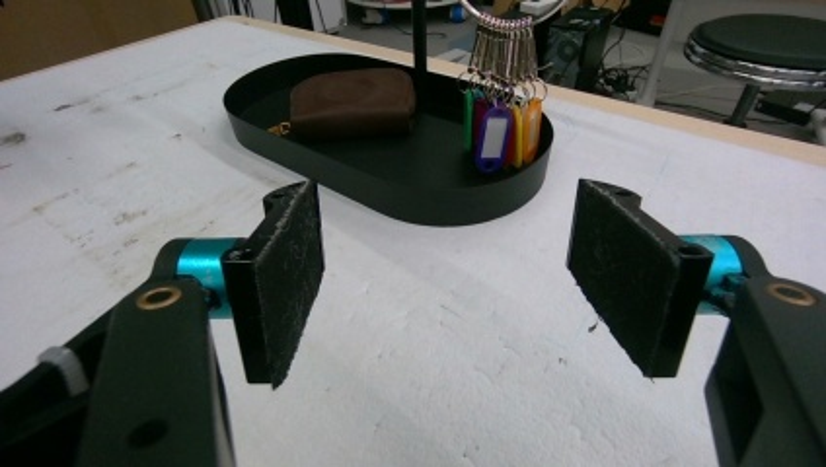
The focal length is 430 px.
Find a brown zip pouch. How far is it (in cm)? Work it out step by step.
Position in the image: (349, 100)
Opposite edges: (292, 108), (416, 98)
Apparent span = √((416 − 292)² + (108 − 98)²) = 124 px
Actual span ≈ 10.4 cm
Depth = focal length × actual span / apparent span = 430 × 10.4 / 124 = 36.1 cm
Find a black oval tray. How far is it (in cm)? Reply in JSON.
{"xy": [437, 209], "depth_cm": 26.2}
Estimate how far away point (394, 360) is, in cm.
20.1
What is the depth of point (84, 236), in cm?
28.0
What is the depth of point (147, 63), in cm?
52.8
